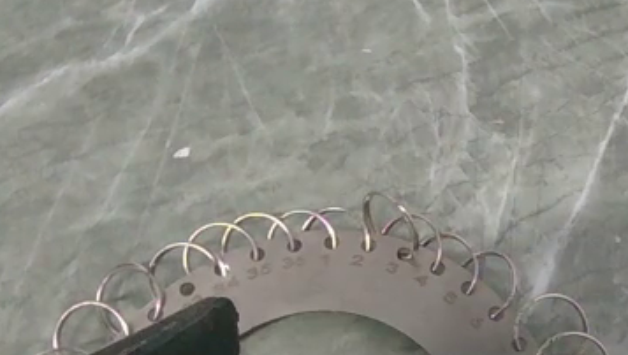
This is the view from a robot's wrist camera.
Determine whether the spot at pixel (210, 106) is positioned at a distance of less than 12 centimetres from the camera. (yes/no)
no
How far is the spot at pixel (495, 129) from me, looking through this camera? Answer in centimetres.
26.2
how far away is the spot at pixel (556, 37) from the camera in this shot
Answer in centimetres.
28.1
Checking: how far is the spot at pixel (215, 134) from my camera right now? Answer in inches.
11.1
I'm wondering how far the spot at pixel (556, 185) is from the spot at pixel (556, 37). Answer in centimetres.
6.7
